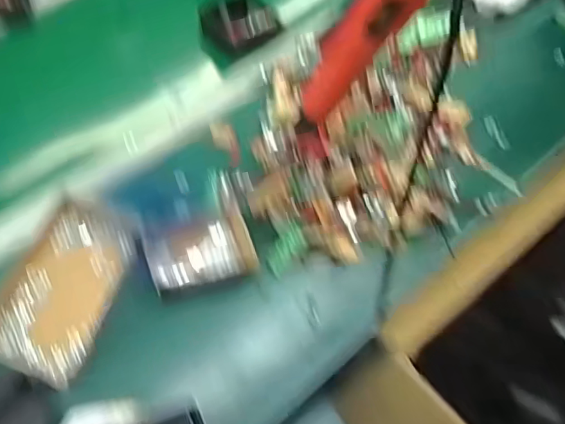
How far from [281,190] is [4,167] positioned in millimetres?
607

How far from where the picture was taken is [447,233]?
58.2 cm

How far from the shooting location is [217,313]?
1.730 ft

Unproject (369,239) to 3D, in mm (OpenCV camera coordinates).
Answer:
(87, 28, 578)

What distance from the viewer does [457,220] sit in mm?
596

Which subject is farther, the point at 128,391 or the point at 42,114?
the point at 42,114

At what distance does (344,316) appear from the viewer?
0.531 m

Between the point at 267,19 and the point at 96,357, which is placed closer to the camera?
the point at 96,357

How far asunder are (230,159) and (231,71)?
195 mm

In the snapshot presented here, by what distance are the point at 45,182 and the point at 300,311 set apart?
0.647 meters

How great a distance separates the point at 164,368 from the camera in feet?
1.616

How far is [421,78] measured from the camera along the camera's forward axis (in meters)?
0.681

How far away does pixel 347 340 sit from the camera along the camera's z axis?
1.690 feet

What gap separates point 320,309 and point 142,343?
0.181 meters

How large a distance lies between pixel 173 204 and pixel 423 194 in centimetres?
26.5

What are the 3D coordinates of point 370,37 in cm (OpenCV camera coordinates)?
(6.0, -12.3, 37.8)

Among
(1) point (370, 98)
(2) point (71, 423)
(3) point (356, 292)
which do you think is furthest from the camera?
(1) point (370, 98)

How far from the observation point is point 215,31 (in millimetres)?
702

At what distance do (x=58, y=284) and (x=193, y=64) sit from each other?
1.894 ft

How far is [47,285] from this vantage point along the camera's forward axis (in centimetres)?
50.3

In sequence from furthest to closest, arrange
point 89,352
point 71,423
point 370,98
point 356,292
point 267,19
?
point 267,19, point 370,98, point 356,292, point 89,352, point 71,423

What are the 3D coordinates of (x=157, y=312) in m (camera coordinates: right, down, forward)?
(-0.127, 0.102, 0.507)

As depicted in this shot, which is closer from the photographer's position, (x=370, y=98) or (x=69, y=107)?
(x=370, y=98)
